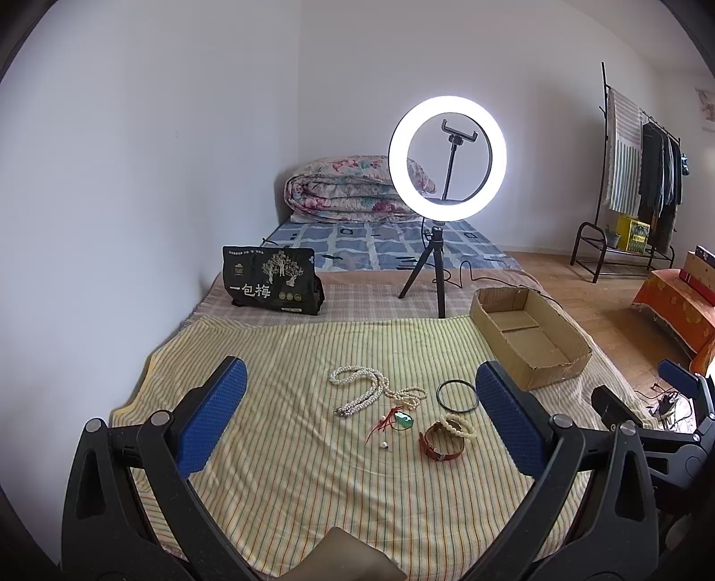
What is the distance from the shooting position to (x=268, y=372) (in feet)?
1.423

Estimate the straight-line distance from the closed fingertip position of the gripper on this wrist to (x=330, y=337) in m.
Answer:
0.409

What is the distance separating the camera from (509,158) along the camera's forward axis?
63.47 inches

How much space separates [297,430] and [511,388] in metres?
0.339

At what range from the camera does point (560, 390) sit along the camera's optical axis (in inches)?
14.33

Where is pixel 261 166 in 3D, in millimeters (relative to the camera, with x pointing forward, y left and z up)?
(1036, 409, 484)

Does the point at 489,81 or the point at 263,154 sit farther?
the point at 489,81

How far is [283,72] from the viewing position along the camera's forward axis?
3.623 ft

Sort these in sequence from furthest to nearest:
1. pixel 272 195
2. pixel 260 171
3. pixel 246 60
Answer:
pixel 272 195 > pixel 260 171 > pixel 246 60

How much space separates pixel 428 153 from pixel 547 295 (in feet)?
4.322

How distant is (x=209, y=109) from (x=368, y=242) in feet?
2.480

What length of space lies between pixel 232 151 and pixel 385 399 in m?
0.833

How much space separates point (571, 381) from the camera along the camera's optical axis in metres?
0.374

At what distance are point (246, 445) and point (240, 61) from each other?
3.527ft

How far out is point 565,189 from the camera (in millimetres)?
1652

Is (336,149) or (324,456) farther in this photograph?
(336,149)

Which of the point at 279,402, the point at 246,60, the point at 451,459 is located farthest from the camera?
the point at 246,60

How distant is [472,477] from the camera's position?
0.261 meters

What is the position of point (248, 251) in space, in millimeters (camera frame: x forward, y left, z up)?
(580, 247, 67)

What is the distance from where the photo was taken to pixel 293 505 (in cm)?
23.6

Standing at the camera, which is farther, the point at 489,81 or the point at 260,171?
the point at 489,81

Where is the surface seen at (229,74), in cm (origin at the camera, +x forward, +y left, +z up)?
(61.5, 40.7, 65.2)

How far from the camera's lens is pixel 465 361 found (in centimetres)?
45.9

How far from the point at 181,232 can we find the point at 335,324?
1.380ft

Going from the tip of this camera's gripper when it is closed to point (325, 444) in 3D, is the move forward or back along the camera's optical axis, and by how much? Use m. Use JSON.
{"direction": "forward", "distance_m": 0.190}

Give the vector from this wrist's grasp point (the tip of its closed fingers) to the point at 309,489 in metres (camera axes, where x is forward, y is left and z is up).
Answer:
(0.128, 0.060, -0.217)

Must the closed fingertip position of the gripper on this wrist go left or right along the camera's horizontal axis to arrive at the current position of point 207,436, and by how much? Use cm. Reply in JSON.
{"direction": "left", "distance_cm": 5.1}
